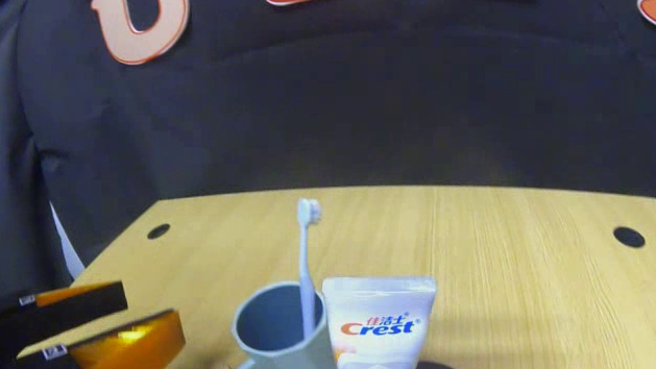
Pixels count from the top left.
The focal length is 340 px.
Prompt: How far is the spot at (451,189) from me, looking through this camera in mm? A rough figure will do.
Response: About 527mm

Prompt: Estimate how far from the lens the spot at (443,183) is. Measure in mm. A rough figure will do.
Response: About 548mm

Prompt: how far away is the spot at (344,143) from the camera in this shot
Measure in mm. A rough figure will do.
Response: About 562mm

Prompt: Is the spot at (118,168) nearer to the camera than the spot at (458,50), or the other way round?
Response: The spot at (458,50)

Prompt: The spot at (477,344): more than 150mm from the lens or not? Reply YES or NO.
Response: YES

Prompt: How far does the camera sit from the spot at (265,267) in mm? A rough figure will do.
Response: About 425mm

Prompt: How far apart are the spot at (118,168) and the spot at (477,344) in real space, point to point in mm? A rough figure will do.
Response: About 787mm

